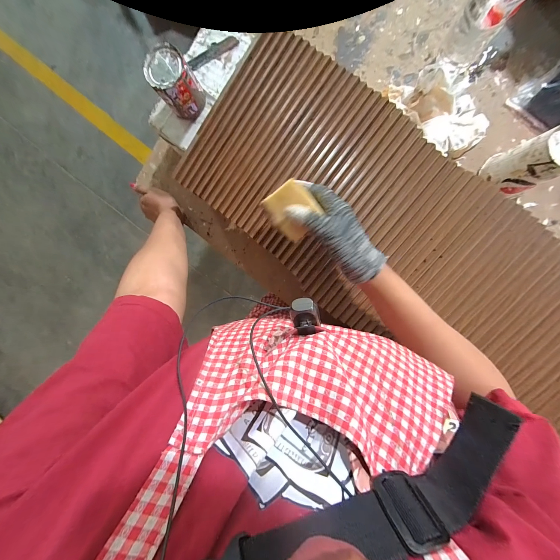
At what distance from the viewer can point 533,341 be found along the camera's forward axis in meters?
0.362

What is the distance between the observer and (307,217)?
0.287m

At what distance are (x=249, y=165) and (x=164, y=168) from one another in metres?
0.263

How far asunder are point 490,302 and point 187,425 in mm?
439

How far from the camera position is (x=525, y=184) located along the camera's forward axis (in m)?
0.384

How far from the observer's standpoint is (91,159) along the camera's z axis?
1.621 m

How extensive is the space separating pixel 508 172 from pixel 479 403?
407 mm

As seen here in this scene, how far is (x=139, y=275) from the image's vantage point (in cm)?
32.4

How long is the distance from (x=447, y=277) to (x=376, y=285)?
6.11 inches

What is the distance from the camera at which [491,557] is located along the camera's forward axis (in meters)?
0.126

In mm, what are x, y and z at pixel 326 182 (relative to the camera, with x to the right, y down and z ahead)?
(77, -159, 394)

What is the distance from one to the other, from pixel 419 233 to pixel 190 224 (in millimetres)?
457

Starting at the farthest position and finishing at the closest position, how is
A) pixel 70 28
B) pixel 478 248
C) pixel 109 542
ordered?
1. pixel 70 28
2. pixel 478 248
3. pixel 109 542

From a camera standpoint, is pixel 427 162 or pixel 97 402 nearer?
pixel 97 402

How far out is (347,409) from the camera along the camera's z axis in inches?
6.66

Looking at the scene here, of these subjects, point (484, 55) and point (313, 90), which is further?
point (484, 55)

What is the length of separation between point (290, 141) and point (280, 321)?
0.306m

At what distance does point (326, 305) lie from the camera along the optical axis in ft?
1.325

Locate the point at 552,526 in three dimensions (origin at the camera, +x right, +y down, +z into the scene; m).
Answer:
(0.172, 0.156, 0.152)

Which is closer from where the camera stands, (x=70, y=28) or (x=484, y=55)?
(x=484, y=55)

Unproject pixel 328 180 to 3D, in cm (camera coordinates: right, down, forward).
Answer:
(7.9, -16.3, 39.4)

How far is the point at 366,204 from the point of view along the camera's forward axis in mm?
385

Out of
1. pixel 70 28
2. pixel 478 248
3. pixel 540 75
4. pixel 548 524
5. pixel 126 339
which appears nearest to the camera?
pixel 548 524
